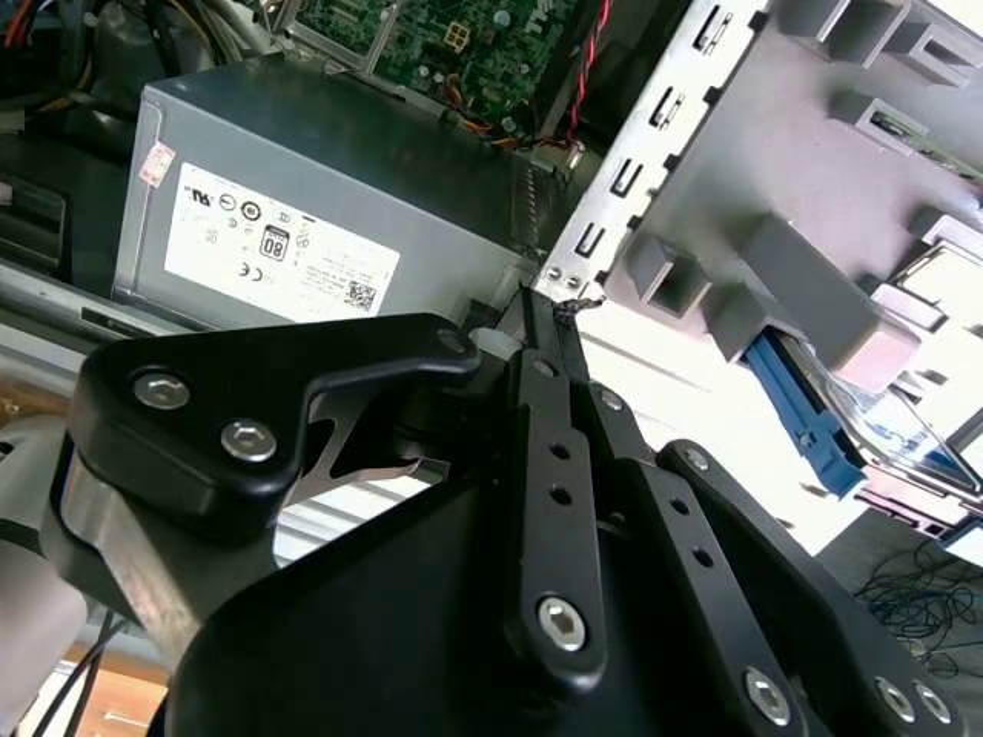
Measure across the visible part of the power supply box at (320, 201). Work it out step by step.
True span ≈ 14.1 cm
Opposite edges: (131, 180), (527, 224)
Span in pixels = √((527 - 131)² + (224 - 180)²) = 398 px
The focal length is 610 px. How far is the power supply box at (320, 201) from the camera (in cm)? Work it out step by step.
Depth = focal length · true span / span in pixels = 610 · 14.1 / 398 = 21.6 cm
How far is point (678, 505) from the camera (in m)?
0.095
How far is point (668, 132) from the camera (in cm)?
17.4
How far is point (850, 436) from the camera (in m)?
0.272
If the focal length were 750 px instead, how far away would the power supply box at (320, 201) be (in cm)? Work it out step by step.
Depth = focal length · true span / span in pixels = 750 · 14.1 / 398 = 26.6 cm
